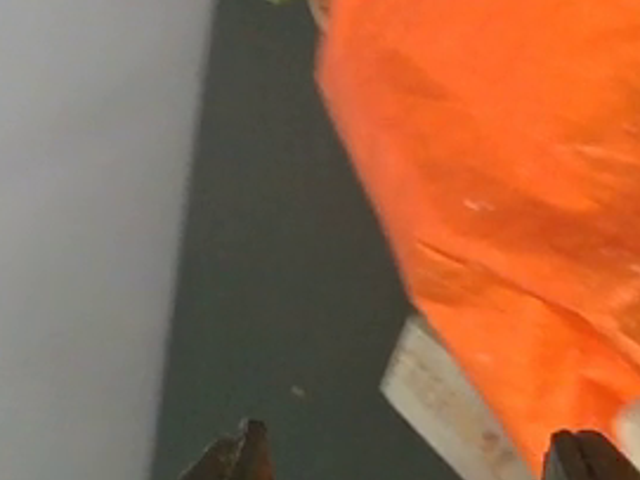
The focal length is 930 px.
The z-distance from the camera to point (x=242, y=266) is fifty-two centimetres.
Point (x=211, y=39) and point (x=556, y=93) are forty-nine centimetres apart.
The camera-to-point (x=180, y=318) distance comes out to sixty centimetres.
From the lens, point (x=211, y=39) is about sixty-three centimetres away.
